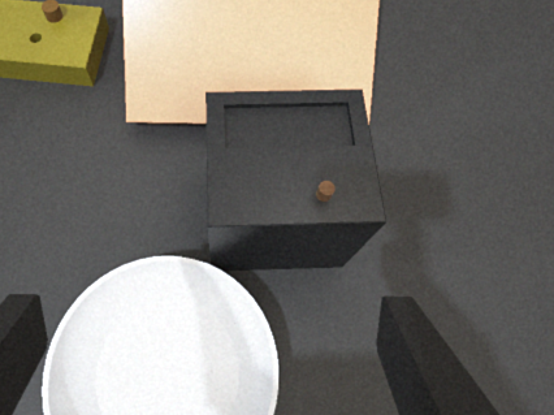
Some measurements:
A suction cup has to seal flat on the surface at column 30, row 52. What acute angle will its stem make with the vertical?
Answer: about 0 deg
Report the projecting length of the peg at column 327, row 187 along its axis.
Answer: about 7 millimetres
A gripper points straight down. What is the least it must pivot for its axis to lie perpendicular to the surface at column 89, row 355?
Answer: about 49 deg
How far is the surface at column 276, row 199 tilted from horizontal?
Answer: about 0 deg
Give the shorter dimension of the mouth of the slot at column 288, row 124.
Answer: about 22 millimetres
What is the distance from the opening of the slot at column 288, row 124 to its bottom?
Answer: about 3 millimetres
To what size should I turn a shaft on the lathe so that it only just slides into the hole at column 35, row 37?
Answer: about 8 millimetres
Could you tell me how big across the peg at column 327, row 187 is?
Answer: about 6 millimetres
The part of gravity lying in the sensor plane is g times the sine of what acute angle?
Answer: about 21 deg
